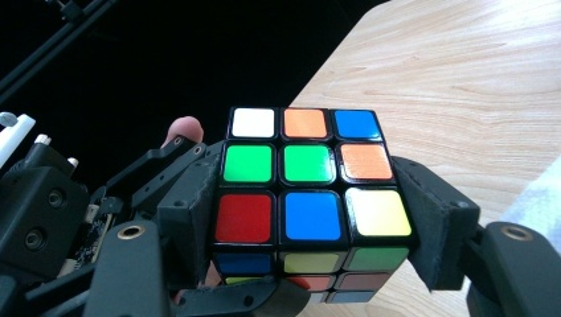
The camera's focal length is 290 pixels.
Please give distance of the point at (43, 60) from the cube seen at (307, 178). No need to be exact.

102 cm

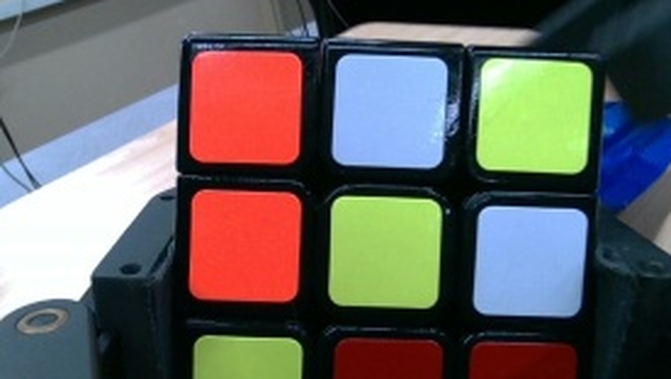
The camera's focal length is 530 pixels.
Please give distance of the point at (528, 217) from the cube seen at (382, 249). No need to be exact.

2 cm

